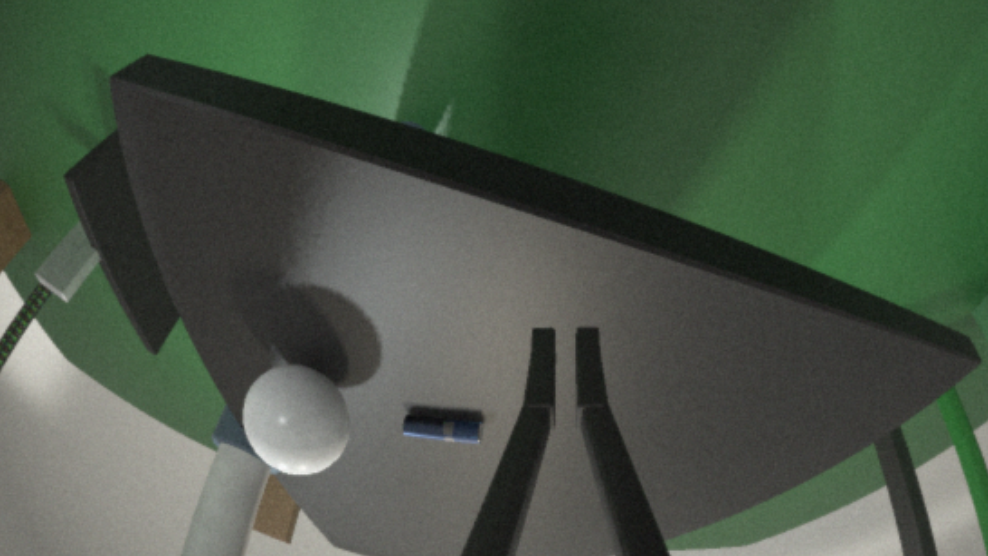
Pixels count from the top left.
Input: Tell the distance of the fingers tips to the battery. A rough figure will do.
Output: 0.16 m
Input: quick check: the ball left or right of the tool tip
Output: left
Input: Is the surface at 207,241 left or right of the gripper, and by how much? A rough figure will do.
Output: left 0.17 m
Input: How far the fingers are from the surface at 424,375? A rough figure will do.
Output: 0.12 m
